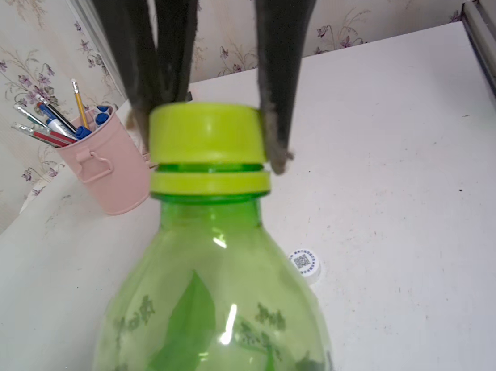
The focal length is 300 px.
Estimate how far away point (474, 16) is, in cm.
46.5
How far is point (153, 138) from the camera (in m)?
0.072
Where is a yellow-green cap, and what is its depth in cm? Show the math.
Position in the image: (203, 134)
Edge pixels: (149, 149), (263, 149)
Apparent size = 263 − 149 = 114 px
True size ≈ 2.7 cm
Distance = focal length × true size / apparent size = 300 × 2.7 / 114 = 7.1 cm
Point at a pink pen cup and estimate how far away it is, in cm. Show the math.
Position in the image: (105, 160)
Edge pixels: (88, 135), (136, 205)
Apparent size = √((136 − 88)² + (205 − 135)²) = 85 px
True size ≈ 10.9 cm
Distance = focal length × true size / apparent size = 300 × 10.9 / 85 = 38.5 cm
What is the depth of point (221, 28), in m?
0.661
